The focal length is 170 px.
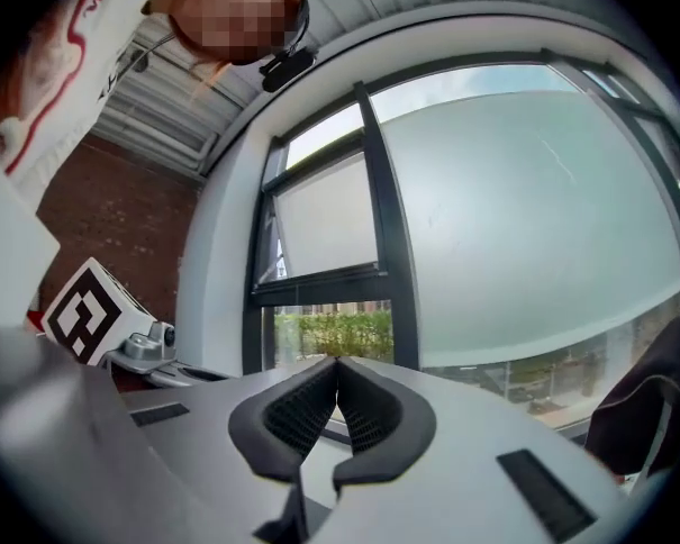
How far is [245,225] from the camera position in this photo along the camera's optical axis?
1082 mm

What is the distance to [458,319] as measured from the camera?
0.506m

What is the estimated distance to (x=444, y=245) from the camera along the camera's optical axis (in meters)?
0.576

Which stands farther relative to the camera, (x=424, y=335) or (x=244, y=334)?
(x=244, y=334)

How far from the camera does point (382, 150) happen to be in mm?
704

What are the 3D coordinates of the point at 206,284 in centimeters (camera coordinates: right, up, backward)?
(-74.9, -7.2, -80.6)

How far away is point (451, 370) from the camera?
486 mm

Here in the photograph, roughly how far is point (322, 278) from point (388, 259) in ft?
0.977

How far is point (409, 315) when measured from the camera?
1.670 ft

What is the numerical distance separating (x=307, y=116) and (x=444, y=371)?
2019 mm

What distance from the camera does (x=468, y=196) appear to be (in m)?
0.550

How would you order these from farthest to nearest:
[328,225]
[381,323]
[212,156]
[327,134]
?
1. [212,156]
2. [327,134]
3. [328,225]
4. [381,323]

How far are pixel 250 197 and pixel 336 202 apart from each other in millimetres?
711

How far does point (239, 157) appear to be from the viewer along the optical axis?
1062 mm

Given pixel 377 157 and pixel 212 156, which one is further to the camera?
pixel 212 156

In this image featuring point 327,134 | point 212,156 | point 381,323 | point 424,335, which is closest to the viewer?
point 424,335

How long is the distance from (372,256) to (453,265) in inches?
12.94

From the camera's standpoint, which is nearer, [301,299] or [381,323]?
[381,323]

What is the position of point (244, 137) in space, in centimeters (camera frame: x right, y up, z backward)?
(-83.9, 118.6, -114.7)

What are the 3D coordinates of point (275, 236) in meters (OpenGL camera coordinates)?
(-0.475, 0.263, -1.201)

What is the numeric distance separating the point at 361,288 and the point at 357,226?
13.20 inches

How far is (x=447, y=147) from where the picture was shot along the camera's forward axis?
61.5 cm

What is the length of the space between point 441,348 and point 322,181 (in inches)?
43.68
